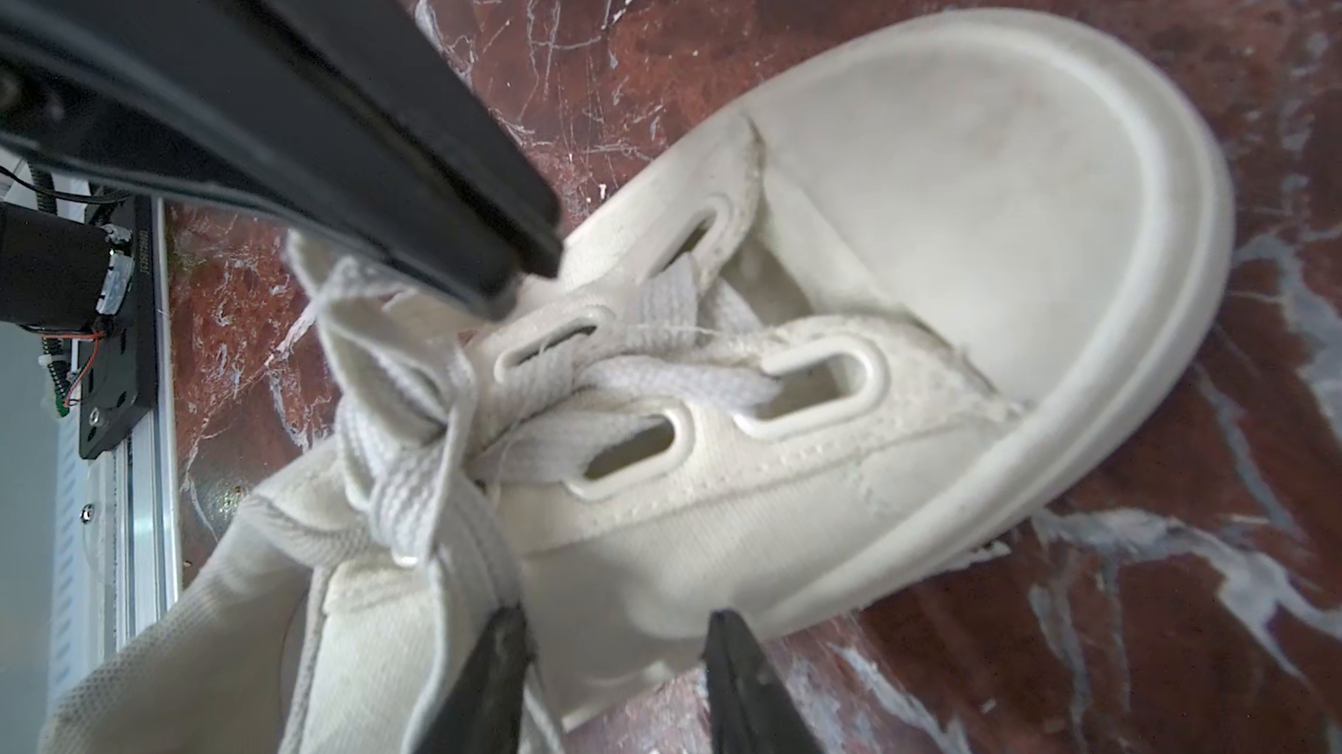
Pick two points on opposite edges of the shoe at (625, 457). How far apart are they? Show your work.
True size ~ 21.0 cm
Edge pixels: (157, 625), (1230, 242)
Size in pixels = sqrt((1230 - 157)**2 + (625 - 242)**2) = 1139 px
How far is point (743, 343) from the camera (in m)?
0.10
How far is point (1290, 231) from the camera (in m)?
0.11
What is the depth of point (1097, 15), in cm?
12.9
